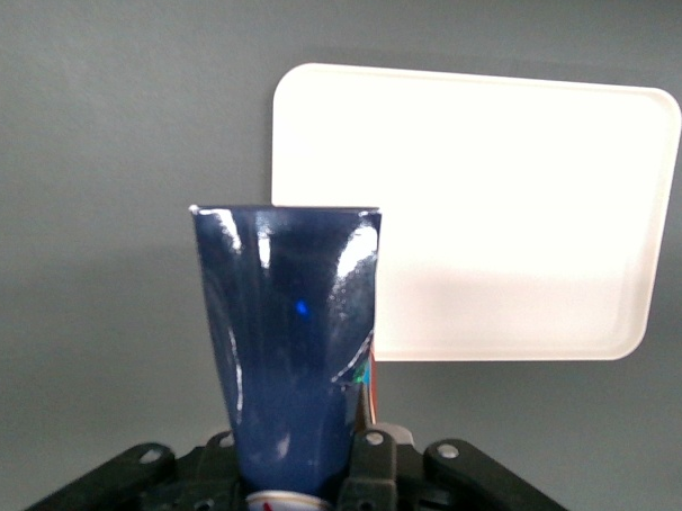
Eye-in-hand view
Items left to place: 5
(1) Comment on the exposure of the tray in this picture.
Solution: The tray is overexposed, so much of its inside looks washed out to plain white.
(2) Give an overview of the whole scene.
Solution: A dark blue tube is at the black gripper at the bottom of the view. Behind it, an empty white tray with rounded corners lies on a plain grey surface.
(3) Looking at this photo, would you say the spot at pixel (7, 74) is nearer to the camera than the point at (292, 342)?
Solution: no
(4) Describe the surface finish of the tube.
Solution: It is smooth and glossy dark blue, with bright reflections on it.
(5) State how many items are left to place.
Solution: There are 5 items left to place.
(6) In the actual world, the spot at pixel (146, 227) is how far from the point at (292, 342)? Reply in plain English.
Solution: Looks like 24.7 centimeters.
(7) Distance of the spot at pixel (156, 334) from the lens? Reply in plain English.
Solution: 31.5 centimeters or so.
